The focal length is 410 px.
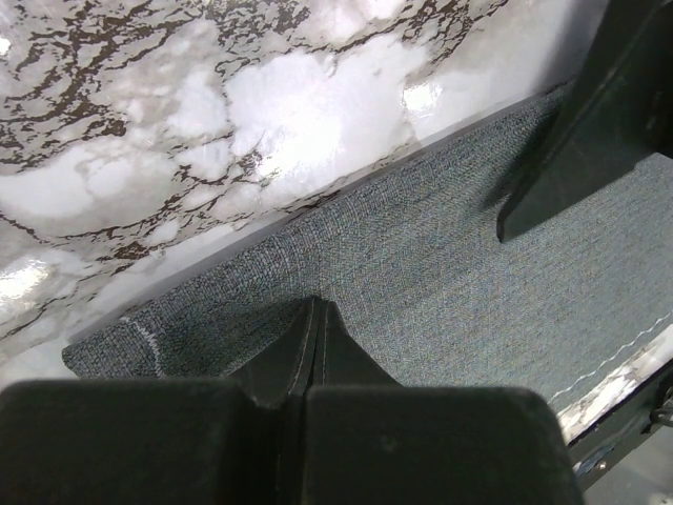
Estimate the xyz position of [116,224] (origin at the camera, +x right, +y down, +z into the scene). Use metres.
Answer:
(-0.059, -0.009, 0.108)

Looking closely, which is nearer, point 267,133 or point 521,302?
point 267,133

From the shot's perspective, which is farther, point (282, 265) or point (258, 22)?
point (282, 265)

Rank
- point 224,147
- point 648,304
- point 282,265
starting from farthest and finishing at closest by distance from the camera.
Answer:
1. point 648,304
2. point 282,265
3. point 224,147

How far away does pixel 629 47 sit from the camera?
0.127 m

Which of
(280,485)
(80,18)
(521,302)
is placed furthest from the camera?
(521,302)

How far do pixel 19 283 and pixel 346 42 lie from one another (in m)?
0.108

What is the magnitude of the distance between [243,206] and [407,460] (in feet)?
0.340

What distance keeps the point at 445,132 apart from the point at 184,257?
98 mm

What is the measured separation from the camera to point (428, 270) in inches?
6.76

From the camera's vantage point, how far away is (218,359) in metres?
0.138

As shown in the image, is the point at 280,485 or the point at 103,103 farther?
the point at 103,103

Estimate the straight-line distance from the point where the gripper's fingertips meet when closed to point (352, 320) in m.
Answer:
0.019

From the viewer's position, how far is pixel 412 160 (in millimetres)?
145

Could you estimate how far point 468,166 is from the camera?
0.507ft

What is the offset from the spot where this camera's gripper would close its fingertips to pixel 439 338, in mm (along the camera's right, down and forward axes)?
(54, 20, 48)

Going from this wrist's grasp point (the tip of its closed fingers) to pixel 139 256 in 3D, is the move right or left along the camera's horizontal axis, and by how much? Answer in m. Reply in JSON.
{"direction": "left", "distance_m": 0.050}

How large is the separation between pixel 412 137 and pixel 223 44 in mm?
68

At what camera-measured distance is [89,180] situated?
101mm

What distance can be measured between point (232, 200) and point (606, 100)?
0.125 m

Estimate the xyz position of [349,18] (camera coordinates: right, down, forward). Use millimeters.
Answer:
(3, -66, 113)

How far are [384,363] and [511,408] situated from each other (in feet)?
0.518

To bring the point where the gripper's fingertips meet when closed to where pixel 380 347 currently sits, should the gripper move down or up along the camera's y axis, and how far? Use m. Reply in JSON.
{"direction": "down", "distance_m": 0.020}

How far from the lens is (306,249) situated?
0.135 meters

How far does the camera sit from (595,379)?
1.030ft

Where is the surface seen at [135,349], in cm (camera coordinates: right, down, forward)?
(-6.0, 2.7, 12.0)

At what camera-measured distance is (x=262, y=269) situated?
13.0 cm
